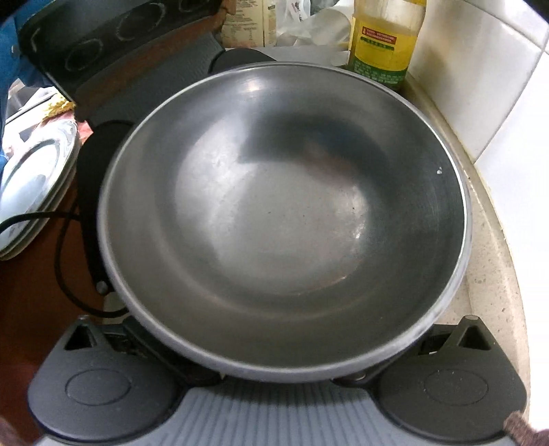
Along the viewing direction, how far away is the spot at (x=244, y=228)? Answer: 3.8 in.
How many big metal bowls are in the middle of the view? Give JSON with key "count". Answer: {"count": 1}
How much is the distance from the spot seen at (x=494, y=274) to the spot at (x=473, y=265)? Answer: 0.8 in.
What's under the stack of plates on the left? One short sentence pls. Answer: The plates are on a reddish-brown surface.
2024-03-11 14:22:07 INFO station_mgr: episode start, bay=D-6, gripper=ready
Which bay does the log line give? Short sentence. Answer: The log line gives bay D-6.
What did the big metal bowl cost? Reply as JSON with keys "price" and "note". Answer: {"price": null, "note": "can't tell the price from the photo"}
